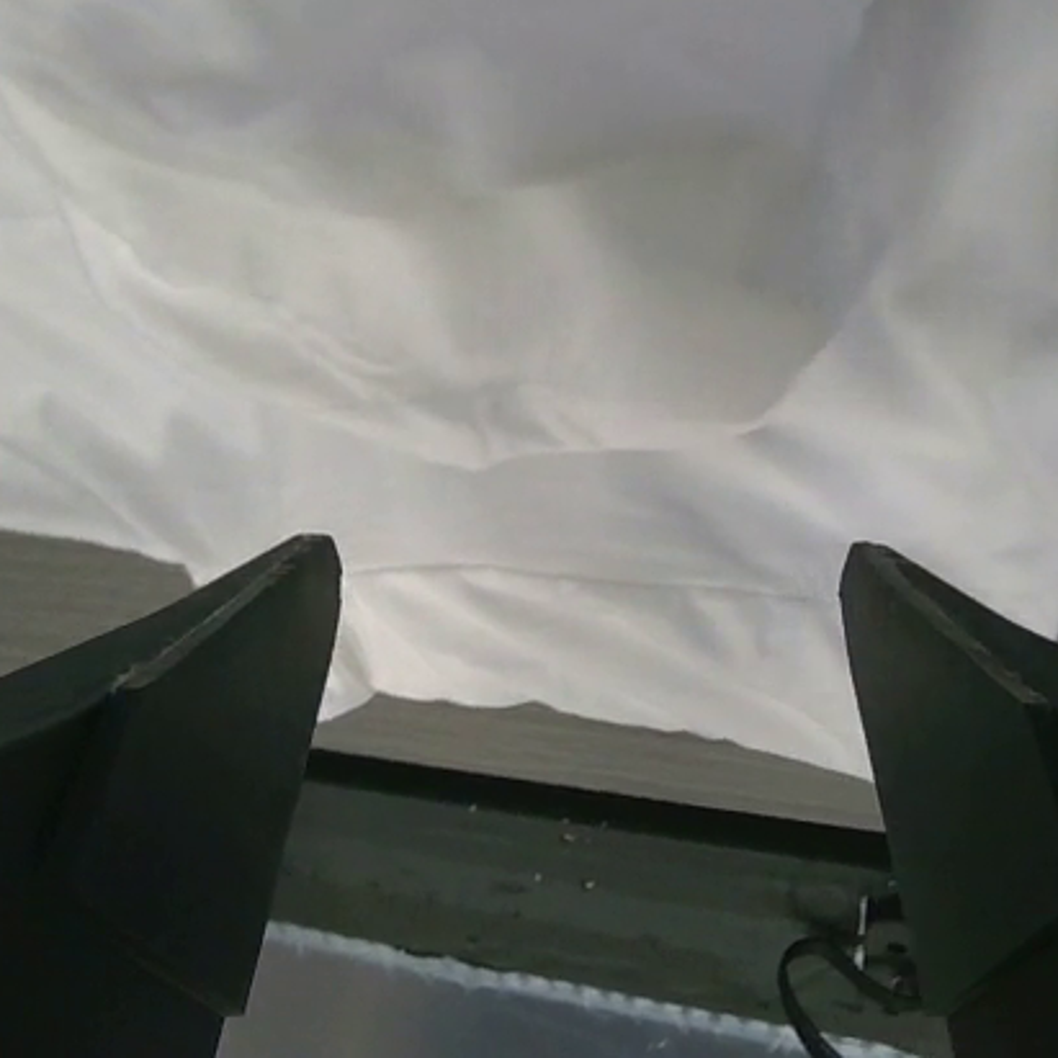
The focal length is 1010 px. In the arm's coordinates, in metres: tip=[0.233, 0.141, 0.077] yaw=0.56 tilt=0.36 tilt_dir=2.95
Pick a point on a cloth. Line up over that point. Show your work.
Cloth: pixel (603, 222)
Spot straight below the gripper: (678, 340)
Error right in the image ≈ -0.016 m
Error up in the image ≈ 0.024 m
Image right, in the arm's axes = (cos(yaw), sin(yaw)) = (cos(0.56), sin(0.56)) = (0.847, 0.531)
Image up, in the arm's axes = (-sin(yaw), cos(yaw)) = (-0.531, 0.847)
Move = error right * image right + error up * image up = -0.016 * (0.847, 0.531) + 0.024 * (-0.531, 0.847) = (-0.026, 0.012) m
Target = tip + move = (0.233, 0.141) + (-0.026, 0.012) = (0.207, 0.153) m
Distance to move = sqrt((-0.026)^2 + 0.012^2) = 0.029 m
Lined up already (within 0.02 m)? 0.029 >= 0.02, so no
